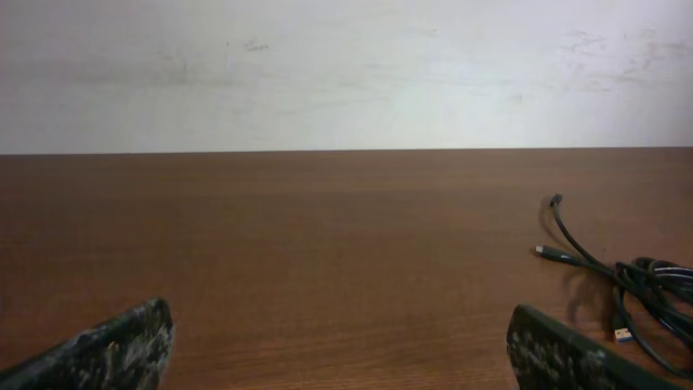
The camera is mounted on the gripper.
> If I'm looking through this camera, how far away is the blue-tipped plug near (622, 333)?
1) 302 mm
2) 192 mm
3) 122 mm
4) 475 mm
1
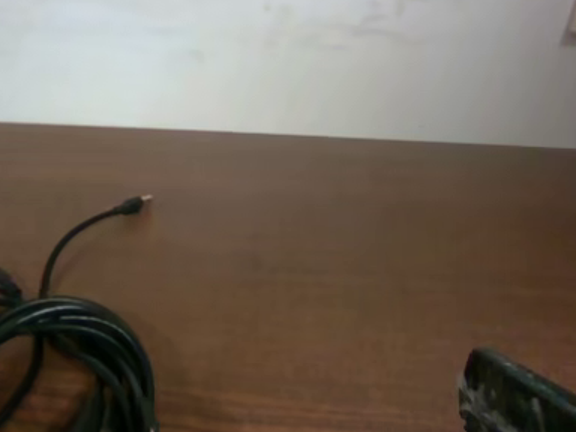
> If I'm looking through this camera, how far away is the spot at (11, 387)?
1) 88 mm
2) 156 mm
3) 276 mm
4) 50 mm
3
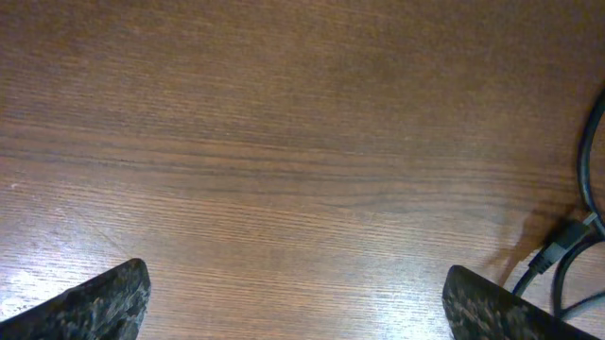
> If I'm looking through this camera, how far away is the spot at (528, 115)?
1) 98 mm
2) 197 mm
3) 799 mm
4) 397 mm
2
